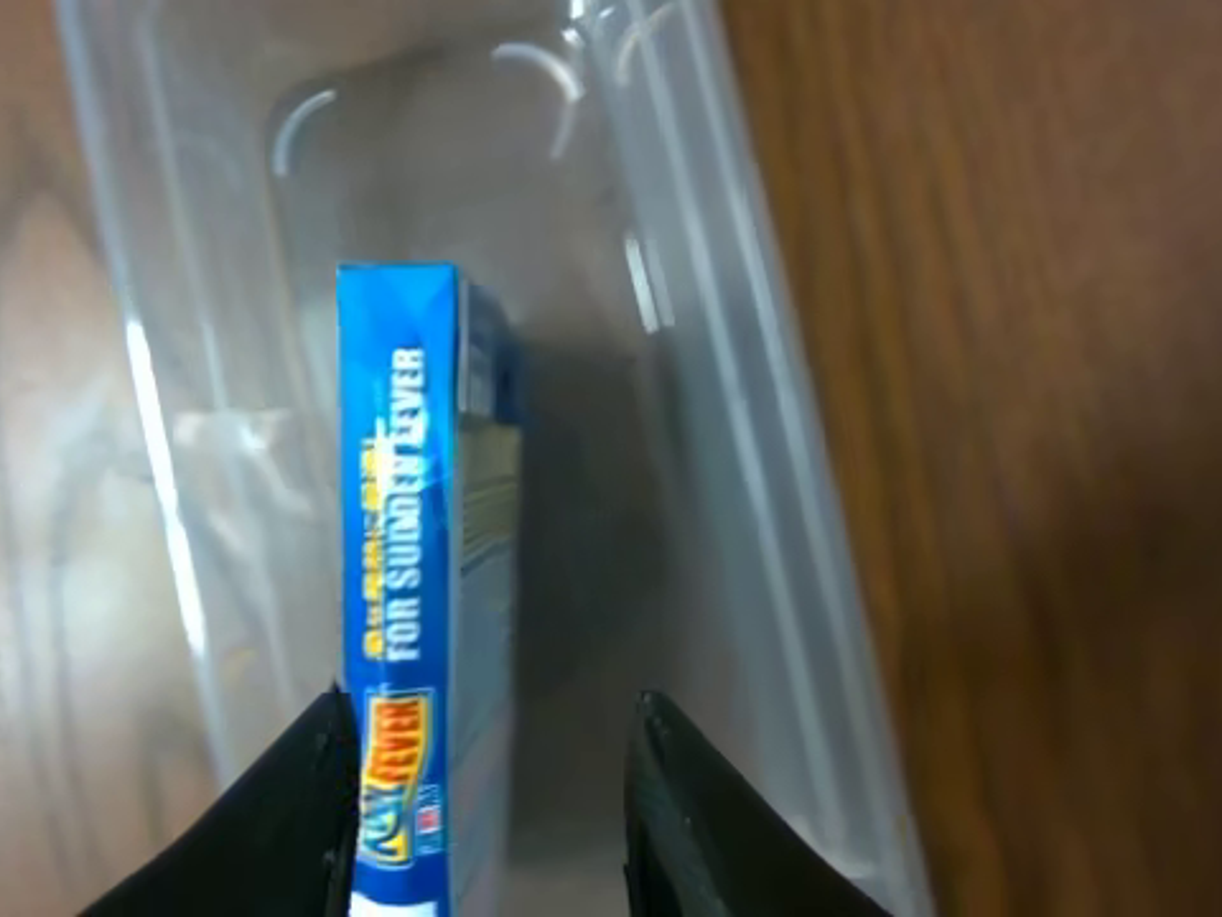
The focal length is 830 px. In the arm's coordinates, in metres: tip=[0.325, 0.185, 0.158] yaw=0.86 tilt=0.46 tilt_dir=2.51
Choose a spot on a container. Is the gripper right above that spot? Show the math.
Container: at (490, 136)
Where the gripper would land: (515, 580)
Error right in the image ≈ -0.009 m
Error up in the image ≈ 0.142 m
Image right, in the arm's axes = (cos(yaw), sin(yaw)) = (cos(0.86), sin(0.86)) = (0.652, 0.758)
Image up, in the arm's axes = (-sin(yaw), cos(yaw)) = (-0.758, 0.652)
Move = error right × image right + error up × image up = -0.009 × (0.652, 0.758) + 0.142 × (-0.758, 0.652) = (-0.114, 0.086) m
Goal = tip + move = (0.325, 0.185) + (-0.114, 0.086) = (0.211, 0.271) m
Length of the move = √((-0.114)² + 0.086²) = 0.143 m
Lined up (within 0.02 m)? 0.143 ≥ 0.02, so no
